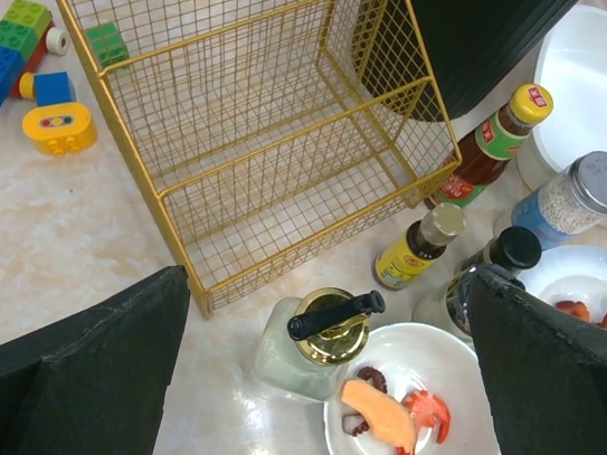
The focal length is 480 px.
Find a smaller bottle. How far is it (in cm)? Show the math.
Pixel: (589, 191)
Opposite edges: (556, 176), (592, 225)
Apparent span = sqrt((592 - 556)^2 + (225 - 176)^2) = 61 px
Real span: about 5.5 cm
Depth = focal length * real span / apparent span = 480 * 5.5 / 61 = 43.3 cm
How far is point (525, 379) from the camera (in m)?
0.105
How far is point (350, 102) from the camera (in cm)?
58.3
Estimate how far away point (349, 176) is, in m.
0.545
